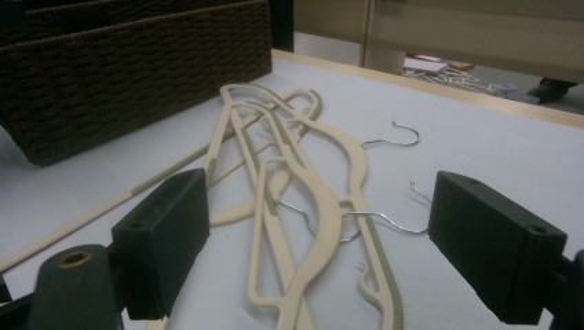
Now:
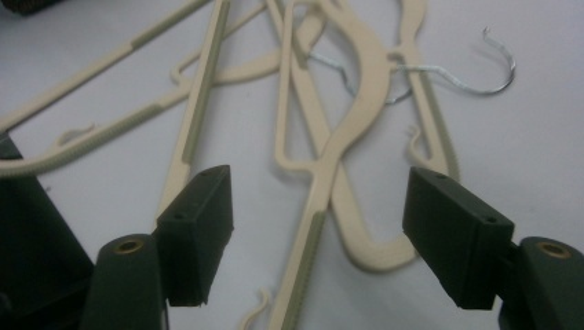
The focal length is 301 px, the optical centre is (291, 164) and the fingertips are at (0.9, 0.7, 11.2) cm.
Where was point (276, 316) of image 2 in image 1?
out of view
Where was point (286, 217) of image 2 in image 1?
out of view
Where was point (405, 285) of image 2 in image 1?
out of view
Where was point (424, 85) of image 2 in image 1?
[369, 227]
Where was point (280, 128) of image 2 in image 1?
[253, 266]
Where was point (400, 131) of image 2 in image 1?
[352, 266]
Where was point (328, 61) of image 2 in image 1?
[294, 206]
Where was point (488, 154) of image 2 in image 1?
[425, 285]
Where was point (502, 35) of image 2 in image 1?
[424, 186]
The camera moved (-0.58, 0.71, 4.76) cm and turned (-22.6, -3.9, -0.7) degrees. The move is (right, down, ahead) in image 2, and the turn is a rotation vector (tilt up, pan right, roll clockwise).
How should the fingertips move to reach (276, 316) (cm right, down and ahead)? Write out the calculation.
Same point in image 1: out of view, so can't triangulate
Depth ≈ 13.5 cm
Right of the camera = (x − centre x) × depth ÷ focal length = (276 − 291) × 13.5 ÷ 301 = -0.7 cm
Down from the camera = (y − centre y) × depth ÷ focal length = (316 − 164) × 13.5 ÷ 301 = 6.8 cm
From the fingertips = (right, down, depth) − fingertips = (-0.7, 6.8, 13.5) − (0.9, 0.7, 11.2) = (-1.6, 6.1, 2.3) cm
Between the fingers? no
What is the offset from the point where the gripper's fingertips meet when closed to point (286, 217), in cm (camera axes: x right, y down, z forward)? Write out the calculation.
Same point in image 1: out of view, so can't triangulate
Depth ≈ 16.0 cm
Right of the camera = (x − centre x) × depth ÷ focal length = (286 − 291) × 16.0 ÷ 301 = -0.3 cm
Down from the camera = (y − centre y) × depth ÷ focal length = (217 − 164) × 16.0 ÷ 301 = 2.8 cm
From the fingertips = (right, down, depth) − fingertips = (-0.3, 2.8, 16.0) − (0.9, 0.7, 11.2) = (-1.2, 2.1, 4.8) cm
Between the fingers? no
